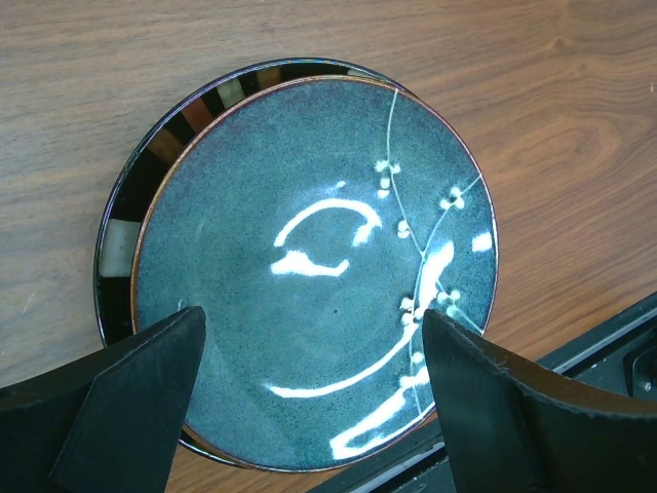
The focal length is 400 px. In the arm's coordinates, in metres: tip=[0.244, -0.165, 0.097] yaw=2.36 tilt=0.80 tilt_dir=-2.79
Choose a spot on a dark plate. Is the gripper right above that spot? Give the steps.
Dark plate: pixel (324, 215)
Spot straight below the gripper: (264, 280)
Offset right in the image: about 0.035 m
Offset up in the image: about 0.033 m
Image right, in the arm's axes = (cos(yaw), sin(yaw)) = (cos(2.36), sin(2.36)) = (-0.710, 0.704)
Image up, in the arm's axes = (-sin(yaw), cos(yaw)) = (-0.704, -0.710)
Move = offset right * image right + offset up * image up = 0.035 * (-0.710, 0.704) + 0.033 * (-0.704, -0.710) = (-0.048, 0.001) m
Goal = tip + move = (0.244, -0.165) + (-0.048, 0.001) = (0.196, -0.164) m
Distance to move = sqrt((-0.048)^2 + 0.001^2) = 0.048 m
Lined up (within 0.02 m)? 0.048 >= 0.02, so no
